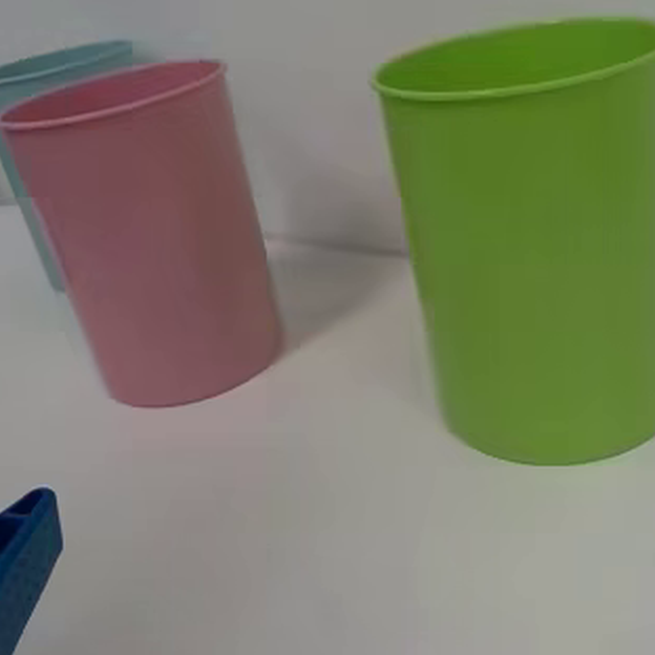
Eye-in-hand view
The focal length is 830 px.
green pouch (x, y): Not in view
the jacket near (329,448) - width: No jacket visible
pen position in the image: Not in view
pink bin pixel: (154,234)
